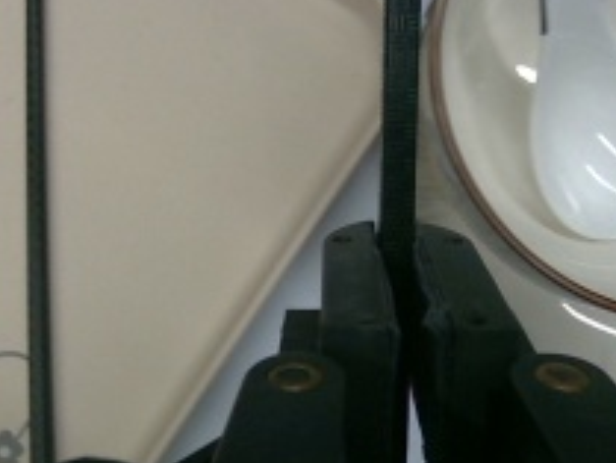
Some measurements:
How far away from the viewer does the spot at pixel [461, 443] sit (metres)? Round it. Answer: About 0.07 metres
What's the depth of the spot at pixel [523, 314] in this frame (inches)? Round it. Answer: About 8 inches
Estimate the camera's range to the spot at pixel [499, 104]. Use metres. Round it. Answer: About 0.19 metres
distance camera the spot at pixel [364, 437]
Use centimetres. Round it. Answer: About 7 centimetres
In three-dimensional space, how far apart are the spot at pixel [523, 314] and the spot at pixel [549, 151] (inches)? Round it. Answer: About 2 inches
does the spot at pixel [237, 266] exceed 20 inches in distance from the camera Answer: Nope
